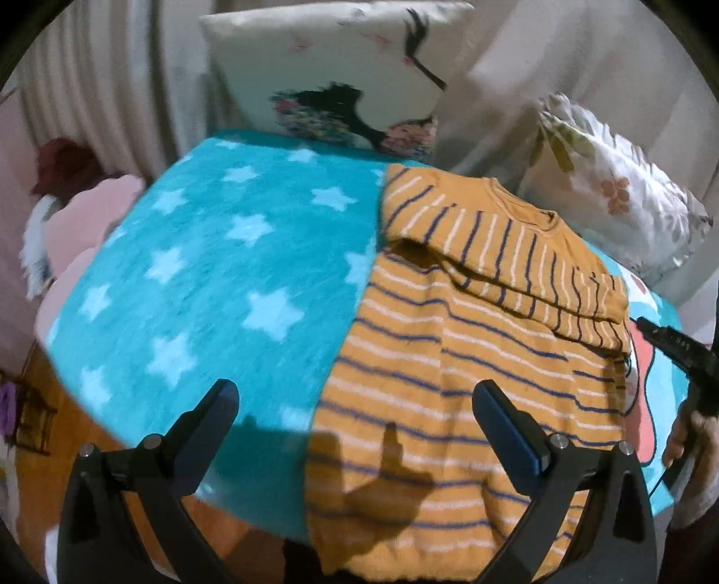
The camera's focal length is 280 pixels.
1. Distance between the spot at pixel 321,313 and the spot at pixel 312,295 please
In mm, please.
Straight line: 21 millimetres.
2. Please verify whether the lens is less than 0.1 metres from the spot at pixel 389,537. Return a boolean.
false
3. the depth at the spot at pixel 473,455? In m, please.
The camera is 0.176 metres from the spot at pixel 473,455.
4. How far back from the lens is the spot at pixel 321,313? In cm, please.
That's 25.1 centimetres.
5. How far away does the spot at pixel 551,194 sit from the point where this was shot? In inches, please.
Around 13.9 inches.
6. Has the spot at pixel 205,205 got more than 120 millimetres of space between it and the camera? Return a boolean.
true
